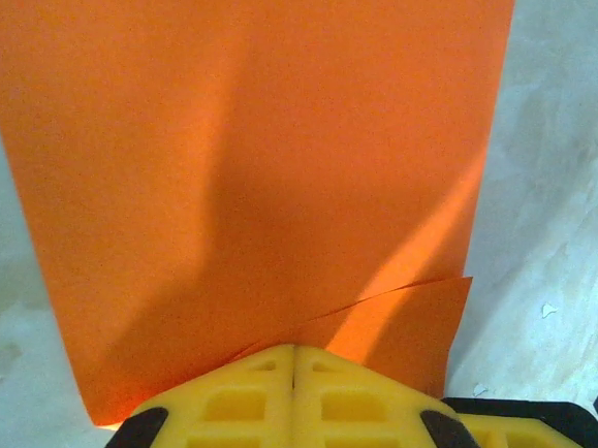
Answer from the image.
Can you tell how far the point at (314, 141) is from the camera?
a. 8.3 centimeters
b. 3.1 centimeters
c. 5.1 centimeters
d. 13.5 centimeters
a

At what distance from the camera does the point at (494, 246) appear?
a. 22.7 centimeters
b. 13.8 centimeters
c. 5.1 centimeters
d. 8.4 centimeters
b

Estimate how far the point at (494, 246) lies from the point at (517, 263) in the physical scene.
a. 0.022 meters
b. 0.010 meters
a

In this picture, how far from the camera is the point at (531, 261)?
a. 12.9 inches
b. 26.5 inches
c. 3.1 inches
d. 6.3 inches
d

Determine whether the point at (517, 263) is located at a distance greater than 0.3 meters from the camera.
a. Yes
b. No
b

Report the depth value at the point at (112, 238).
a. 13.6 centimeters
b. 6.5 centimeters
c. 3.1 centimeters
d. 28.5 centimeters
b

